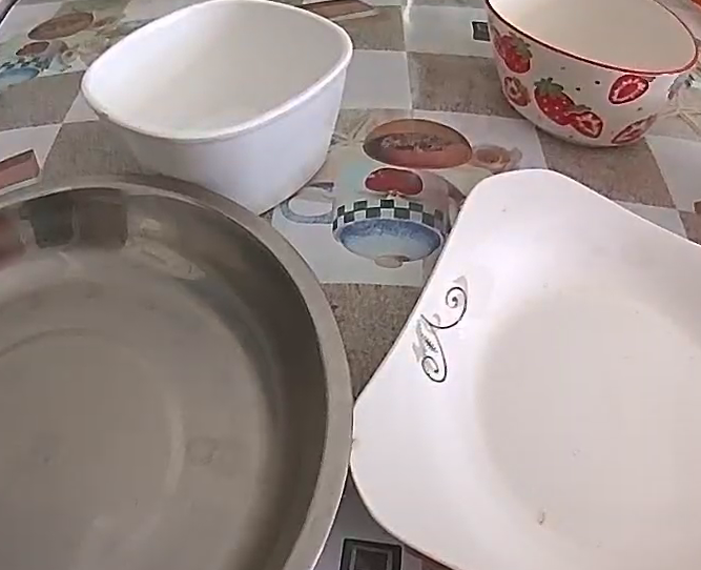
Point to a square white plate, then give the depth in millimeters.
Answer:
(596, 415), 224 millimeters

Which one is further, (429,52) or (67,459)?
(429,52)

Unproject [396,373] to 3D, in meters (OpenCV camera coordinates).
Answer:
(0.016, 0.029, 0.213)

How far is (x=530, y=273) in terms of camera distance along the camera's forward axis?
0.849 feet

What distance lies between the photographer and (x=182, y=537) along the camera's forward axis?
20.1 centimetres

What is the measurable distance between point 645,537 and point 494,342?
9.2 centimetres

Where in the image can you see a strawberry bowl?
(593,54)

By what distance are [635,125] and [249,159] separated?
197mm

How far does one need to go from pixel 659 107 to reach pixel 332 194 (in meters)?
0.18

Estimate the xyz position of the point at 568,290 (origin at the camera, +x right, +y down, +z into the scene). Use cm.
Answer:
(9.1, 0.0, 25.8)

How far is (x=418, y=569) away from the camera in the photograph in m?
0.20

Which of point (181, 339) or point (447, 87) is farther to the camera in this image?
point (447, 87)

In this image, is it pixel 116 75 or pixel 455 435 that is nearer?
pixel 455 435

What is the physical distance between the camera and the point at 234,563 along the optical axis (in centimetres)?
19.5

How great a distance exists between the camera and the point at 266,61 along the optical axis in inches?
12.58

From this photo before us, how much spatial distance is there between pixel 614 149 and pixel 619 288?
0.11m

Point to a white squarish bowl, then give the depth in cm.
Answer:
(228, 95), 34.0 cm

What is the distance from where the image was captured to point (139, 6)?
0.45 m

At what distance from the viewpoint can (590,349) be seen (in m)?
0.24

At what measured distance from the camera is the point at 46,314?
0.26 m

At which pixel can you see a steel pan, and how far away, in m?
(61,468), 0.217 m
